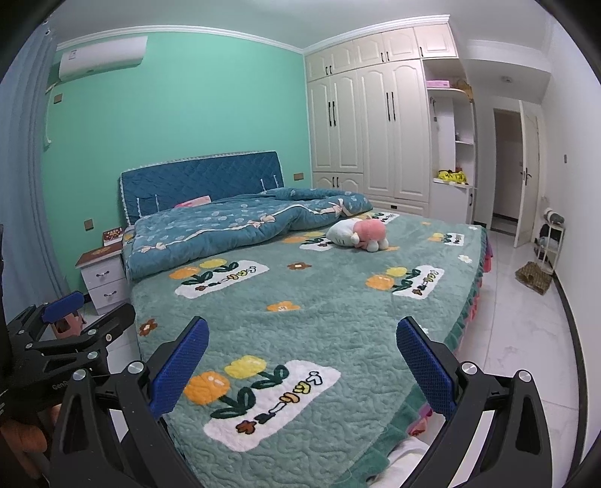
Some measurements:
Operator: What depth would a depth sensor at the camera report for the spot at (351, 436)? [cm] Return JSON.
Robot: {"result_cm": 23.8}
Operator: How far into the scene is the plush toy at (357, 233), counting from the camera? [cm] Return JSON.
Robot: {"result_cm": 92.9}
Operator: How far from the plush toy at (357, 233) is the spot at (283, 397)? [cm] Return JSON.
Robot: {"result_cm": 72.8}
